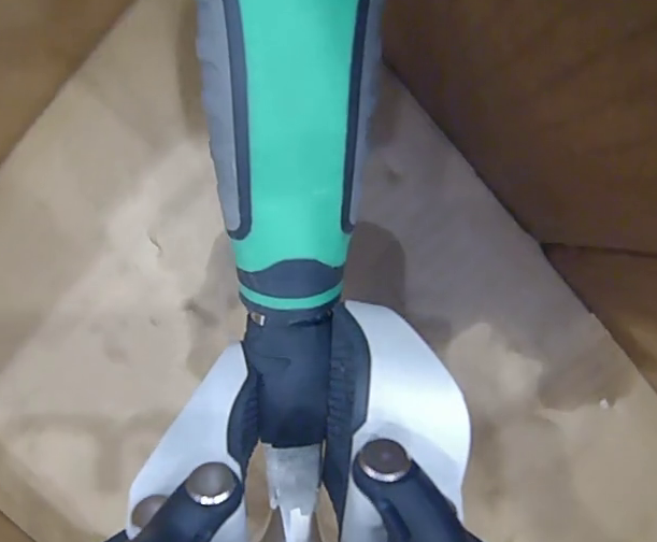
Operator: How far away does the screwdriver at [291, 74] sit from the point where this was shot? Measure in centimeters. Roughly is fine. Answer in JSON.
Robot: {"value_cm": 8}
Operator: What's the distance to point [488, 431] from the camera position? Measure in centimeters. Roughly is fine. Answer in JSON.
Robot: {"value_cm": 18}
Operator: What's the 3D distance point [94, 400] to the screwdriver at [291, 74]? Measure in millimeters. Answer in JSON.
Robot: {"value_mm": 156}
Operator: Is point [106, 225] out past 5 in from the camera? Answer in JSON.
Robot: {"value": true}
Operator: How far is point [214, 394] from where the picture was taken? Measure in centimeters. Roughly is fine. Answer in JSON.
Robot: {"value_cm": 11}
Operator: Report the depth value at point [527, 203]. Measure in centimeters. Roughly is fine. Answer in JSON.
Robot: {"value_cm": 16}
